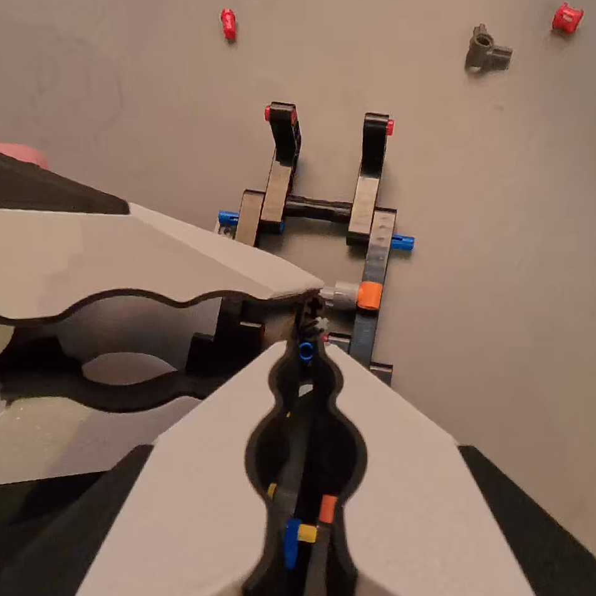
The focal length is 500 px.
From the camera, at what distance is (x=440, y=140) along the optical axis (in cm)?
20.4

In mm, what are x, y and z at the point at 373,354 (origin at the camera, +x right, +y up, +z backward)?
(28, -22, -181)

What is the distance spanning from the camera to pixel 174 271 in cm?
13.7

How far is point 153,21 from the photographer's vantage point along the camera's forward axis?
24.8 centimetres

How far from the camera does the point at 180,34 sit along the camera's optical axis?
243 mm

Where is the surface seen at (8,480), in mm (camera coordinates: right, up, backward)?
(-76, -49, -127)

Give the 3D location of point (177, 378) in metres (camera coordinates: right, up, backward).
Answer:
(-0.036, -0.026, -0.152)

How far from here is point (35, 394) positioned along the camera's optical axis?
128mm

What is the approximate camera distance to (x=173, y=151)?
22.5cm

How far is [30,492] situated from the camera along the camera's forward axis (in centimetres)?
12.9

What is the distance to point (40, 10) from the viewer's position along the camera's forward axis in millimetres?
263

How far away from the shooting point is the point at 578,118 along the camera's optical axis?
195 mm

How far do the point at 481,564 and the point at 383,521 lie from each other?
0.015 meters
